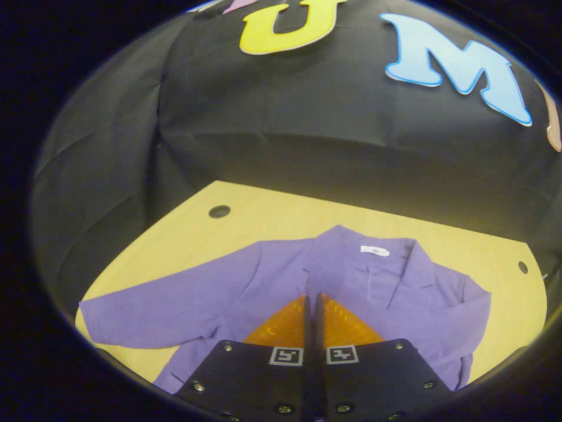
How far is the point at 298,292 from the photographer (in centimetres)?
23.5

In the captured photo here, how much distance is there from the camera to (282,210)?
0.42 metres

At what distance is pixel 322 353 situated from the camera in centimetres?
6.2

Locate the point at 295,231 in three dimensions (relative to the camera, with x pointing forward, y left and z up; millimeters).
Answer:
(357, -27, -44)

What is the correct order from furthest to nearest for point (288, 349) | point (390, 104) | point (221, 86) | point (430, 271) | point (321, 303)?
point (221, 86) → point (390, 104) → point (430, 271) → point (321, 303) → point (288, 349)

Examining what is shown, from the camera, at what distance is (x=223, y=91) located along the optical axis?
0.39 meters

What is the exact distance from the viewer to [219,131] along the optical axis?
46.9 centimetres

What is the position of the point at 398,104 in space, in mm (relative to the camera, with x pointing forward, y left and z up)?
(248, -210, 235)

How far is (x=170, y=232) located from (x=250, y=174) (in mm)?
272

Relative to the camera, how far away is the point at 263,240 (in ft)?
1.11

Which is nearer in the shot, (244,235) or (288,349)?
(288,349)

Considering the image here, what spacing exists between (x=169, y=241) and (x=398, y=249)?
445 mm

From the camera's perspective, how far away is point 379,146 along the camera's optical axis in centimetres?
32.1

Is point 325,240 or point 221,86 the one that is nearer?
point 325,240

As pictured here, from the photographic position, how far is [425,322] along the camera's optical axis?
147mm

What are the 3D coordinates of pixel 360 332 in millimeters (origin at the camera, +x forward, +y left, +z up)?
(78, -42, -78)

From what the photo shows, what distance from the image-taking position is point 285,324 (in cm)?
9.7

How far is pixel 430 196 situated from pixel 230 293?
0.45m

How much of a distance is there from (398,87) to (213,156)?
52.0cm

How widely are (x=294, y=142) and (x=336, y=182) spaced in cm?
14.3

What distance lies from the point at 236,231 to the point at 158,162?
0.63 m

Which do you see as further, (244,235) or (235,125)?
(235,125)

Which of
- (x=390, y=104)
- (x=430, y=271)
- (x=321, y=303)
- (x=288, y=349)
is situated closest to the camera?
(x=288, y=349)
